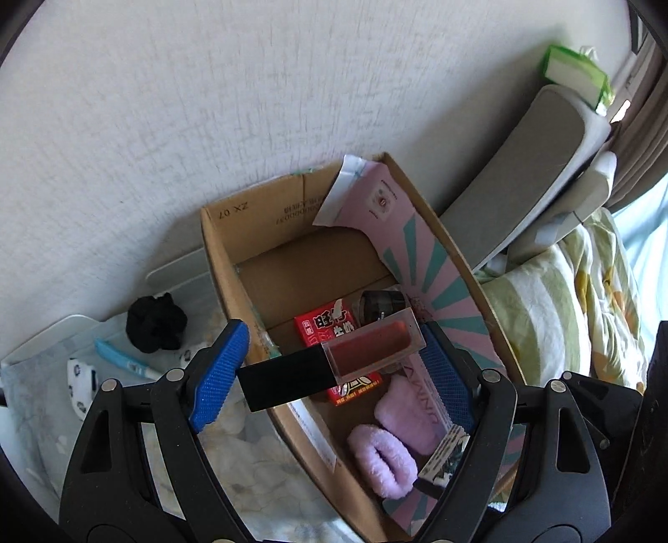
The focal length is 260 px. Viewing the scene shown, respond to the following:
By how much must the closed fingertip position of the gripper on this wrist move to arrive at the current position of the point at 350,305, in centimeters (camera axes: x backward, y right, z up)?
(-13.2, 1.7, -0.6)

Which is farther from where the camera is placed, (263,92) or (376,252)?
(376,252)

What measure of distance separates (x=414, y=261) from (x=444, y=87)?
17.5cm

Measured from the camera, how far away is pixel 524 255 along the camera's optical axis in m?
0.489

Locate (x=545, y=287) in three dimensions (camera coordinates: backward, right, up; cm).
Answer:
(-40.6, 44.6, -4.6)

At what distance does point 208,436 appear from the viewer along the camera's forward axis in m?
0.194

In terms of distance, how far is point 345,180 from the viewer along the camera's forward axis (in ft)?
0.767

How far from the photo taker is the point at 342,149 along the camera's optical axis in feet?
0.685

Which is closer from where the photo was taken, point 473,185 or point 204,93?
point 204,93

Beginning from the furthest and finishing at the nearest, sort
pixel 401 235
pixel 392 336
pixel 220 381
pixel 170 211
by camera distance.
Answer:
pixel 401 235
pixel 170 211
pixel 392 336
pixel 220 381

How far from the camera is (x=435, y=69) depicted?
160 millimetres

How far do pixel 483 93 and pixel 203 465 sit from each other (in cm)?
35.5

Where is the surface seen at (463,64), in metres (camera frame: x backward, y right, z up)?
(-0.162, 0.120, 0.187)

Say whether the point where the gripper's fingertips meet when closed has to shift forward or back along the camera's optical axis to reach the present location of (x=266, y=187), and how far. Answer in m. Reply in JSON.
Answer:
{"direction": "forward", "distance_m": 0.067}

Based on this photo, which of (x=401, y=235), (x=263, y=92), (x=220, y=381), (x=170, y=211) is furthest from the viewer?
(x=401, y=235)

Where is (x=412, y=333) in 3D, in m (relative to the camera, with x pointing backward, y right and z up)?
(-0.100, 0.032, -0.028)

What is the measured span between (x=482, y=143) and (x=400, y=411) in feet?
1.192

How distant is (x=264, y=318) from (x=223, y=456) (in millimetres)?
157

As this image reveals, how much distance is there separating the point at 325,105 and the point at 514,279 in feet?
1.592

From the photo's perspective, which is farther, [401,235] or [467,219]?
[467,219]

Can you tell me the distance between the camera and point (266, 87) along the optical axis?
0.413ft

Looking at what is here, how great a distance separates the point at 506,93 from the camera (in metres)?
0.217

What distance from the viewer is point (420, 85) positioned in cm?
17.3

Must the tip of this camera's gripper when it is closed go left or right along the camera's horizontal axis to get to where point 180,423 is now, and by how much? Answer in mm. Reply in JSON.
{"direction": "left", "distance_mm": 41}

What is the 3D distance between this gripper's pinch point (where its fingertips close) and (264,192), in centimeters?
13.0

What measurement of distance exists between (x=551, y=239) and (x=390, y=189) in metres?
0.490

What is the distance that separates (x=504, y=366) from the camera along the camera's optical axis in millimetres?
153
